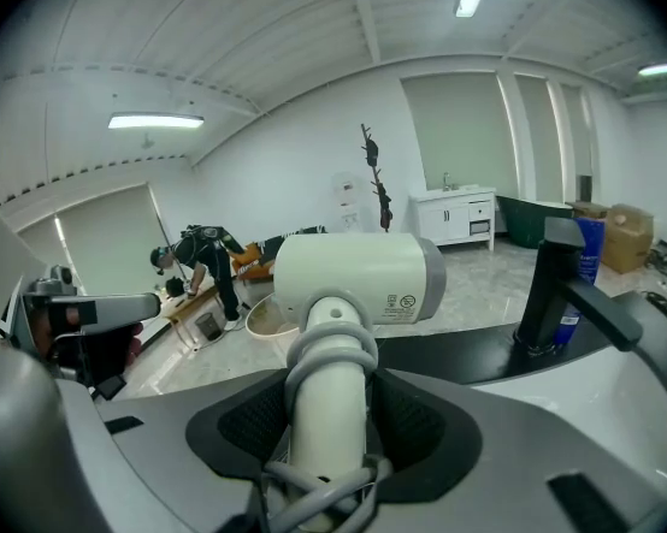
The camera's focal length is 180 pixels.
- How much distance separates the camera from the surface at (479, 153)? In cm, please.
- The depth is 185.2 cm.
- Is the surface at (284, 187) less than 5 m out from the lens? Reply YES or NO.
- YES
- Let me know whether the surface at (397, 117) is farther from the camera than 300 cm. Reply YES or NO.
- NO
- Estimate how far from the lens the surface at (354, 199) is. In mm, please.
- Approximately 2350 mm.
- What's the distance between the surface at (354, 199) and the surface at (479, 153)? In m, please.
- Roughly 1.870 m in a straight line.
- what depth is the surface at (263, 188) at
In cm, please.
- Somewhere near 285.7 cm.
